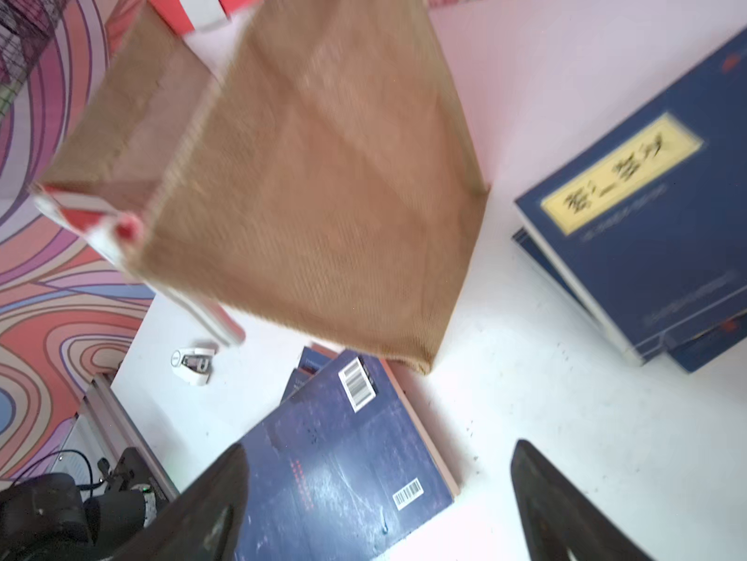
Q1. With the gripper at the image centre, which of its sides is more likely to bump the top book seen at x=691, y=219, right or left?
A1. right

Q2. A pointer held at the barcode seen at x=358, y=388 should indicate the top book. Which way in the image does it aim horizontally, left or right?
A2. right

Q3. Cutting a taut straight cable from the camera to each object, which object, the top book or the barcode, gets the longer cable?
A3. the barcode

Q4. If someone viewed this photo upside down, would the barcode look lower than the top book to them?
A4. no

